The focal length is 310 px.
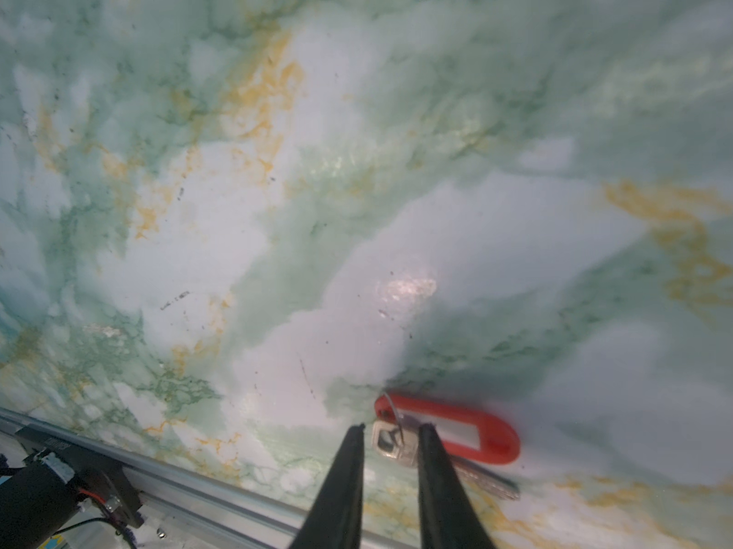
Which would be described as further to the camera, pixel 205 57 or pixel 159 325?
pixel 159 325

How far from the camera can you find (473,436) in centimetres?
9.8

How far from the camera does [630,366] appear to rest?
0.233ft

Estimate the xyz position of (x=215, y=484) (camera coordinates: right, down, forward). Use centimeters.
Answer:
(-9.8, 13.0, 21.5)

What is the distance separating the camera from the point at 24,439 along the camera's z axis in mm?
344

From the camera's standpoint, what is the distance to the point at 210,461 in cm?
20.0

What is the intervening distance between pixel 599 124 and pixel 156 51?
0.408 feet

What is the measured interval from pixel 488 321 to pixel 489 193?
3.3 cm

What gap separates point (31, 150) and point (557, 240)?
0.221 meters

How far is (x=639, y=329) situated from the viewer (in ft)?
0.221

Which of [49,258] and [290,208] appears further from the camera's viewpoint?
[49,258]

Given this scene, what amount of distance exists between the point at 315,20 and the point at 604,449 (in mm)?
130

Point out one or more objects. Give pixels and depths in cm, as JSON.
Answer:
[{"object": "red-tagged key", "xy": [393, 445], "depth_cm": 11.2}]

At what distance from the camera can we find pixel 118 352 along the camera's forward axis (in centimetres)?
19.7

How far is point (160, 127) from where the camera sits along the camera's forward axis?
11.1 cm

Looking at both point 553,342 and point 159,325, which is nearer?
point 553,342

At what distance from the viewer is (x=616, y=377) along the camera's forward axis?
0.074 metres

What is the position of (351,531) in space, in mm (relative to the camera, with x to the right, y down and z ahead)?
(-3, 52, 69)
